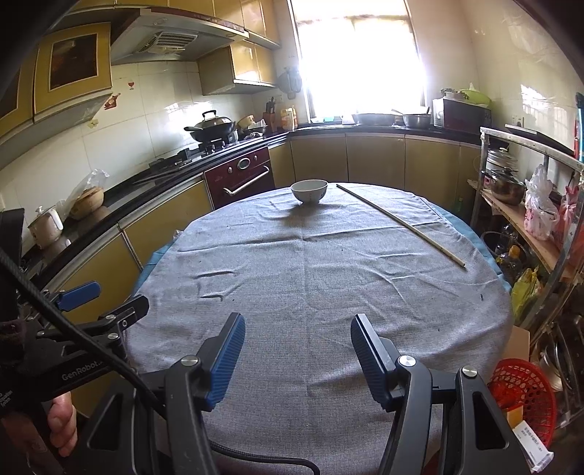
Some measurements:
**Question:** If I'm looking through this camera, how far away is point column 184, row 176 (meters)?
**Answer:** Around 0.741 m.

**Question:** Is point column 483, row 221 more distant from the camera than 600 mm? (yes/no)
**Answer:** yes

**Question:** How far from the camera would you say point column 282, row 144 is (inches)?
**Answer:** 57.3 in.

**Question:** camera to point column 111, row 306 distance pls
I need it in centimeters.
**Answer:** 50.9 cm.

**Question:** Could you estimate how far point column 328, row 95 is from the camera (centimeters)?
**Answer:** 174.9 cm or so.

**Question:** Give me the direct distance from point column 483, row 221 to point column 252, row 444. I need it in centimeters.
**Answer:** That's roughly 134.9 cm.

